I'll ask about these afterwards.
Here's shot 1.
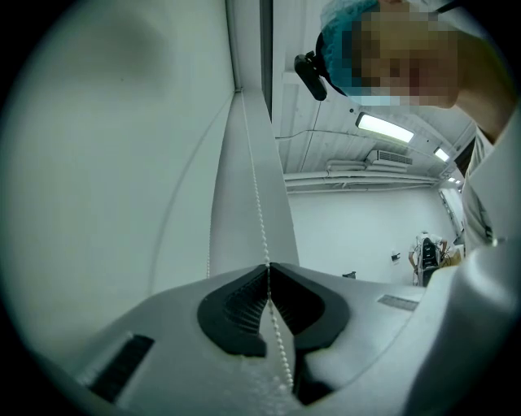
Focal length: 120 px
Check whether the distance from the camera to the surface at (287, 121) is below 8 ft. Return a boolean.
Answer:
true
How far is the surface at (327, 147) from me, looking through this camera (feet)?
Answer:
around 5.4 ft
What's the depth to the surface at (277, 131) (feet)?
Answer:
around 4.1 ft
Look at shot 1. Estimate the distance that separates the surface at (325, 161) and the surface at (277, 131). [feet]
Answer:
around 3.6 ft
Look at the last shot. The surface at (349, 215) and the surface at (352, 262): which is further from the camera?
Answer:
the surface at (349, 215)
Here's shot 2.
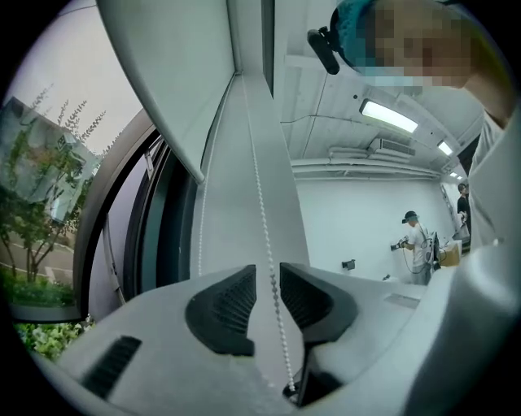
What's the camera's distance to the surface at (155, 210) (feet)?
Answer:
around 0.6 ft
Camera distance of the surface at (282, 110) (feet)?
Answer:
around 4.1 ft
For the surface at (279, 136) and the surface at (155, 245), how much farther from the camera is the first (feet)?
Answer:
around 0.5 ft
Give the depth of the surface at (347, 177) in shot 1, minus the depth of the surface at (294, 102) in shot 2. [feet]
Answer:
2.1 ft
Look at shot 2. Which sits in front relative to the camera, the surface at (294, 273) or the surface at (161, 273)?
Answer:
the surface at (294, 273)
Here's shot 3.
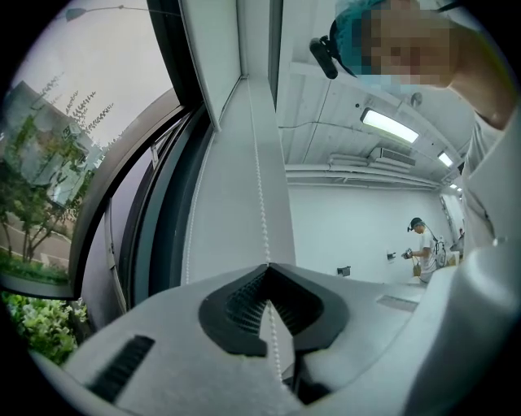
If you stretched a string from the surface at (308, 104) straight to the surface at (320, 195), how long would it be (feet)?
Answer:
around 4.6 ft
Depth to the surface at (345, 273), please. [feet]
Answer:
around 4.7 ft
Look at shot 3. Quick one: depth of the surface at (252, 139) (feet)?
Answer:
around 1.2 ft
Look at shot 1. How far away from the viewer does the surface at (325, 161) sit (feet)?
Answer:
around 6.2 ft
